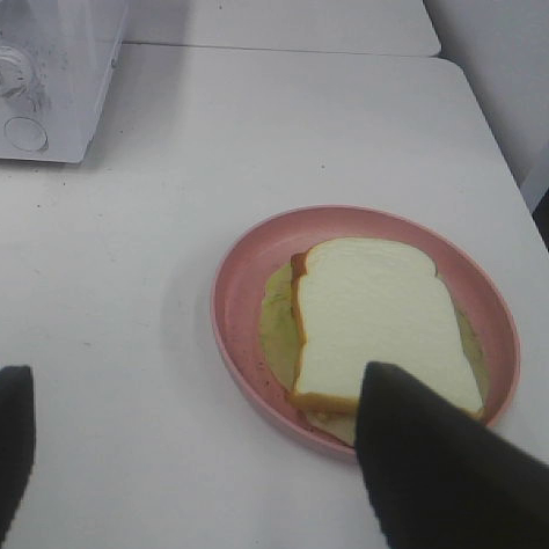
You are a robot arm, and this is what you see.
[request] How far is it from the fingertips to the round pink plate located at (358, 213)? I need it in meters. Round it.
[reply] 0.38
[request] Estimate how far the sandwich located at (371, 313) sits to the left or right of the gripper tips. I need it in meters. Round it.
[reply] right by 0.12
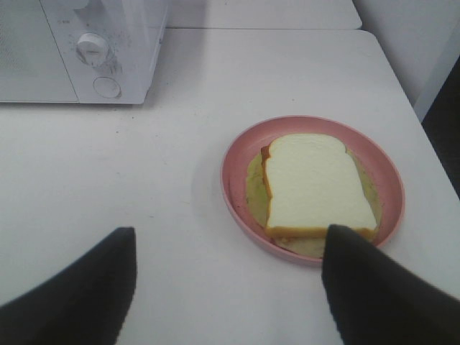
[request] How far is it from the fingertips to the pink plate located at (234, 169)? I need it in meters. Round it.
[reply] 0.33
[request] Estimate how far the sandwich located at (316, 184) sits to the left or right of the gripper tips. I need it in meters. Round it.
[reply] right by 0.10
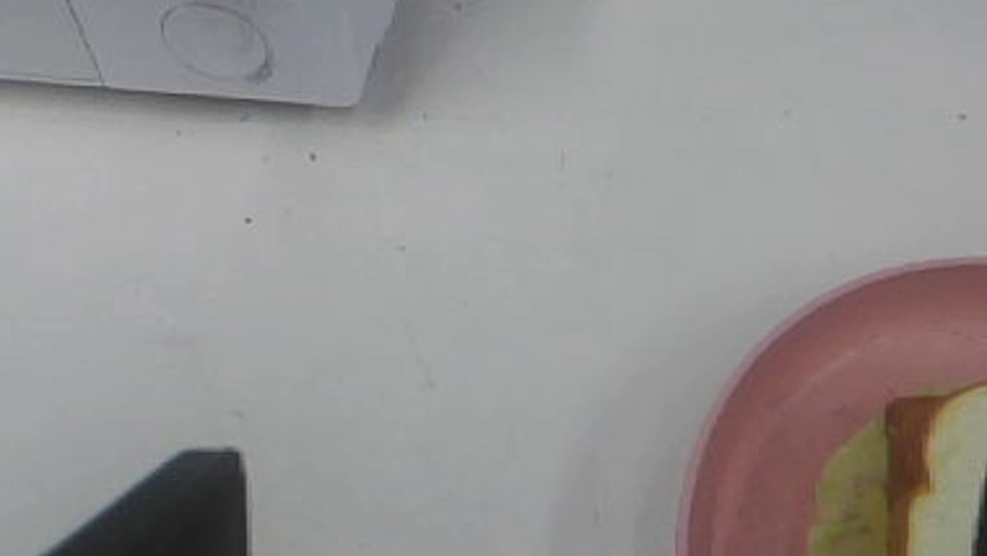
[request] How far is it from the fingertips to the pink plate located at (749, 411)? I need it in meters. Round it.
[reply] 0.27
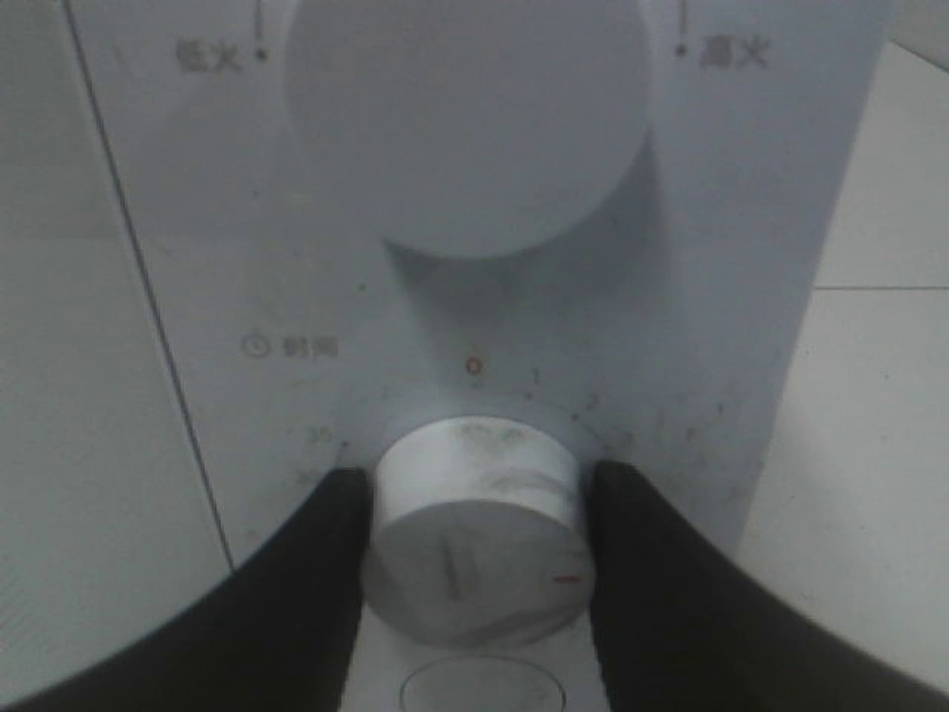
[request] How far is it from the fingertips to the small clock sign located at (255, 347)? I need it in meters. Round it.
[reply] 0.04
